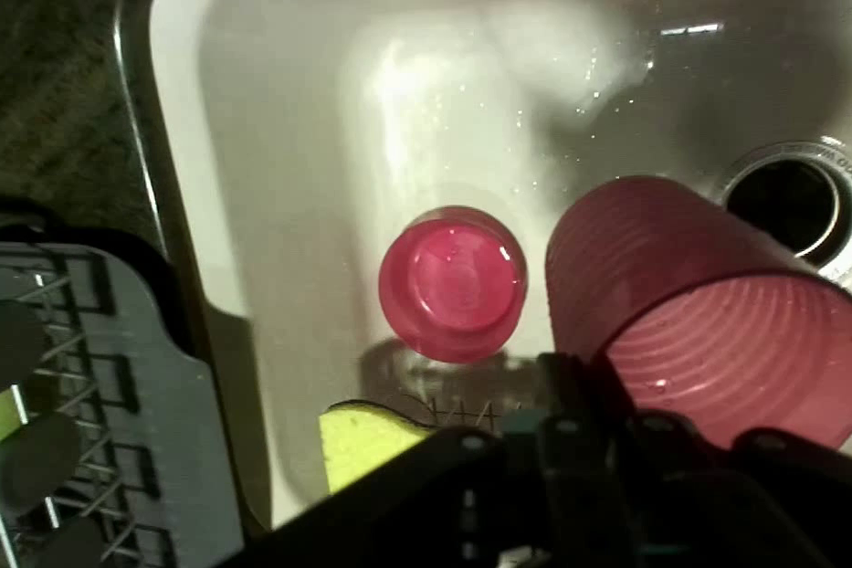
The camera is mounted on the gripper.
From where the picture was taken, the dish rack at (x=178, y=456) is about 41.6cm away.
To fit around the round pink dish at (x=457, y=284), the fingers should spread 12.2cm.
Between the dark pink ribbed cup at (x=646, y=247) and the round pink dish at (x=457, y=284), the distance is 41.4cm.
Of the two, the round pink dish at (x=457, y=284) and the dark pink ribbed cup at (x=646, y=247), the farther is the round pink dish.
